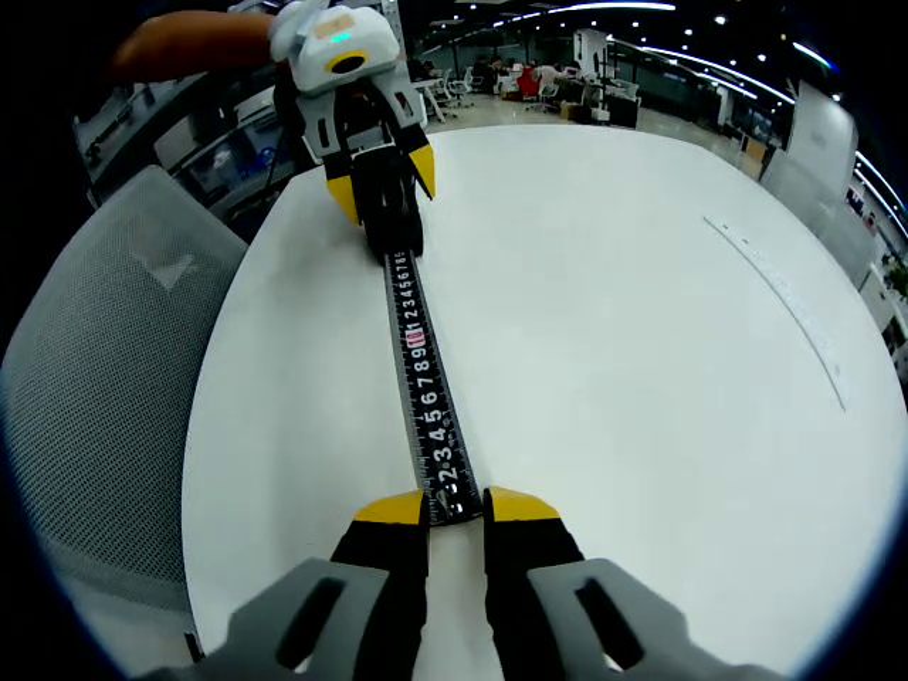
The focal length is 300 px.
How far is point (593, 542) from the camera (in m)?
0.109
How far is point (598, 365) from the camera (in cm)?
16.4
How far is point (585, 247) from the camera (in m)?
0.228
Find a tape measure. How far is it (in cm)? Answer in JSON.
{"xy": [436, 439], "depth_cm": 13.6}
